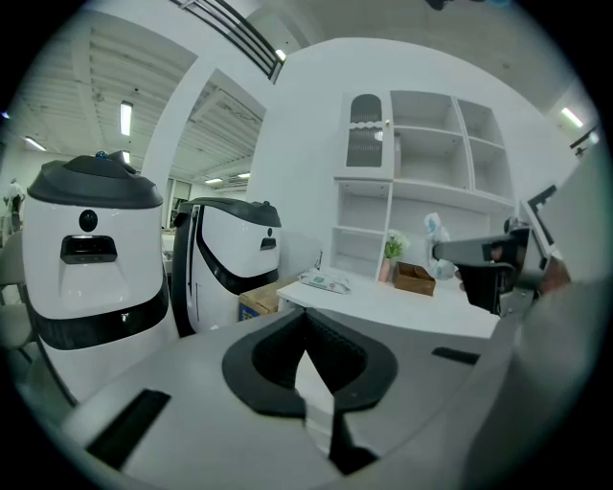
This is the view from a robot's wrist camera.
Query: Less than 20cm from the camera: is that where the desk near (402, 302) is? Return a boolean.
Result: false
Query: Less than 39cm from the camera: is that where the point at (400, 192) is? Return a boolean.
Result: false
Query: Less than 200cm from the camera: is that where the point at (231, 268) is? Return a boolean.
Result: true
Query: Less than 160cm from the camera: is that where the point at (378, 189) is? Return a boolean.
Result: true
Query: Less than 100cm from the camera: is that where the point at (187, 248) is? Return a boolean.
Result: true
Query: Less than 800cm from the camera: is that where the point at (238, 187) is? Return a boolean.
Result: true
